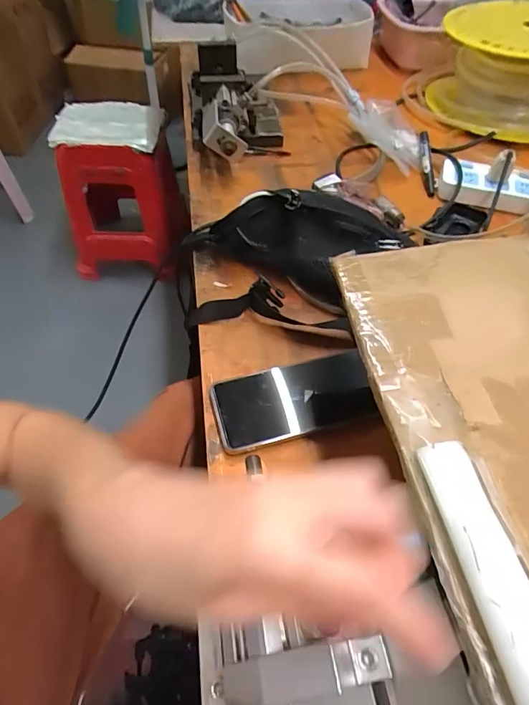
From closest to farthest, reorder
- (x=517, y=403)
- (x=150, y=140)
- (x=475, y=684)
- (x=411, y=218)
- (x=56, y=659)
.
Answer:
(x=475, y=684) < (x=517, y=403) < (x=56, y=659) < (x=411, y=218) < (x=150, y=140)

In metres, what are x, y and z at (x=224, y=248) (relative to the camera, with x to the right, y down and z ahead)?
(-0.051, -0.130, 0.540)

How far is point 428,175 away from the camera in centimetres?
64.9

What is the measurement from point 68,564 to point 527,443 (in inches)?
18.10

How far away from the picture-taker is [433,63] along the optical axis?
0.886 metres

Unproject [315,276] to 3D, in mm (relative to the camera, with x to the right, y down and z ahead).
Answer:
(59, -87, 492)

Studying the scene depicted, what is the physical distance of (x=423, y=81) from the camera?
920 millimetres

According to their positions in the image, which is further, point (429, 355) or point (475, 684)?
point (429, 355)

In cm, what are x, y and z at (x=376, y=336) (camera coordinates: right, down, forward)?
(7.7, -1.1, 29.7)

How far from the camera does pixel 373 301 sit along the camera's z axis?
0.320m

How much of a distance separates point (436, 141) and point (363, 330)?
2.051 ft

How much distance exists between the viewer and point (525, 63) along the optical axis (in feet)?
2.285

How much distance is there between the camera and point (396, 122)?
0.703 meters

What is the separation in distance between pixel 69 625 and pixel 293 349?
371mm

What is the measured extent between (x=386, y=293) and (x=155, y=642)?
1.504 feet

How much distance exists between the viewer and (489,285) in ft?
1.050

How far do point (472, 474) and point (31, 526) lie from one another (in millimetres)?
451

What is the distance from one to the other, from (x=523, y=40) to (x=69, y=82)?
2423 millimetres

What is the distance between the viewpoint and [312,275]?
49.5cm

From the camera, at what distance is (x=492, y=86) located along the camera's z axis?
0.738m

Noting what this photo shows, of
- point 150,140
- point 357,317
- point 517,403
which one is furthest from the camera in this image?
point 150,140

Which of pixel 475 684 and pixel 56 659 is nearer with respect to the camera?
pixel 475 684
